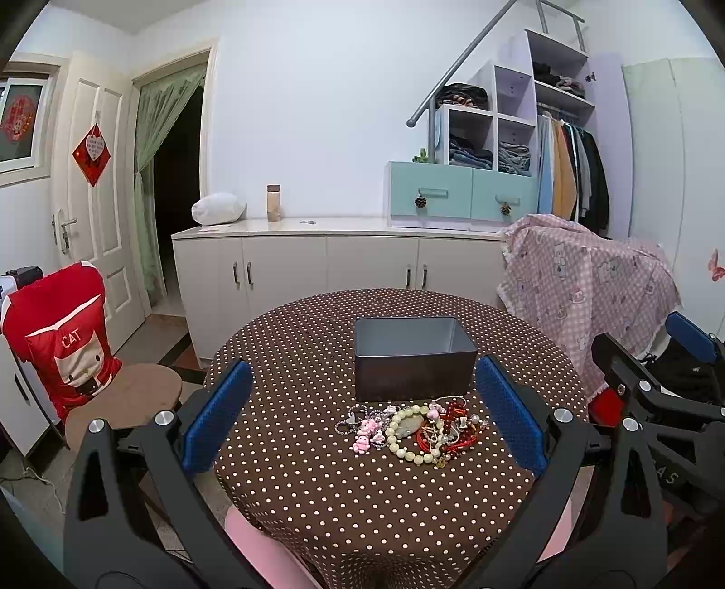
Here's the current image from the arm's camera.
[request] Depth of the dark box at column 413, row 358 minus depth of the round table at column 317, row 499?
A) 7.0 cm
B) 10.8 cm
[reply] B) 10.8 cm
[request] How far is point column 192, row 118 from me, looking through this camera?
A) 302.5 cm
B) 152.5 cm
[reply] B) 152.5 cm
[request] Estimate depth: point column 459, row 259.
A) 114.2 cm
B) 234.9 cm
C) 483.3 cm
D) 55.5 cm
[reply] A) 114.2 cm
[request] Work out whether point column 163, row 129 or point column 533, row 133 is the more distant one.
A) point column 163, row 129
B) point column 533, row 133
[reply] A) point column 163, row 129
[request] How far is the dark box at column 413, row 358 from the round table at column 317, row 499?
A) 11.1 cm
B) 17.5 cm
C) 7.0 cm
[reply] B) 17.5 cm
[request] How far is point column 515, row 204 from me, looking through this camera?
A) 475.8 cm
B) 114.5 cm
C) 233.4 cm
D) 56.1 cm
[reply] B) 114.5 cm
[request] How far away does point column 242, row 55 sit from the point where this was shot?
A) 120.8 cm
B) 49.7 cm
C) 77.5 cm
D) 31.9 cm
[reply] A) 120.8 cm
